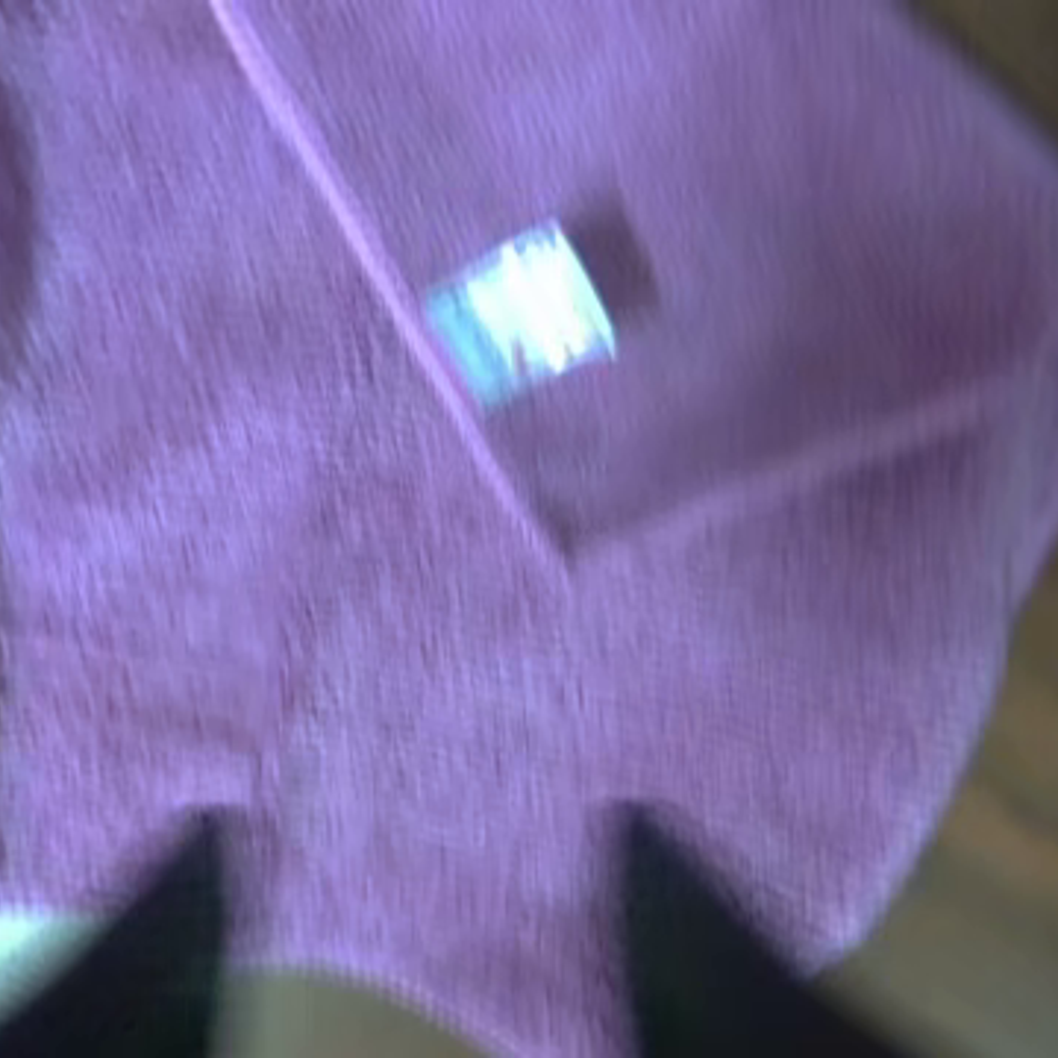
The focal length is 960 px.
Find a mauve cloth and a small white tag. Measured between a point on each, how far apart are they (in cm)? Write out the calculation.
Mauve cloth: at (77, 553), depth ≈ 19.1 cm
Small white tag: at (515, 312), depth ≈ 17.7 cm
Difference across the image ≈ 9.7 cm
Depth difference = 19.1 - 17.7 = 1.4 cm
Straight-line distance = sqrt(difference across the image^2 + depth difference^2) = sqrt(9.7^2 + 1.4^2) = 9.8 cm
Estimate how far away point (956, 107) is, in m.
0.167
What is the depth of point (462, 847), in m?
0.199
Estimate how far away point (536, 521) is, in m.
0.185
